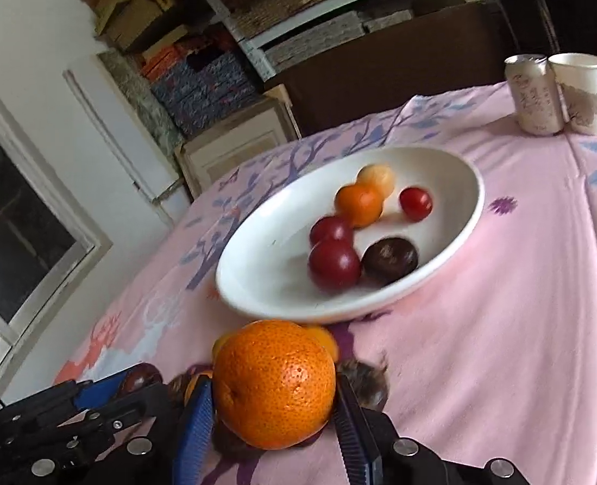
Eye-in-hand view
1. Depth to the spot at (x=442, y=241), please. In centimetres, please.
24.0 centimetres
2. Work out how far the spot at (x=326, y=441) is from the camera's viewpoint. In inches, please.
6.5 inches
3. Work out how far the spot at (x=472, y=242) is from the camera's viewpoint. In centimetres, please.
23.6 centimetres
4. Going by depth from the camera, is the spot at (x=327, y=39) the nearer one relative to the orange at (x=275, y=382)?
no
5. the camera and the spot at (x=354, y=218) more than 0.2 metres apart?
yes
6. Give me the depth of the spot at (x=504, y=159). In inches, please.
11.7 inches
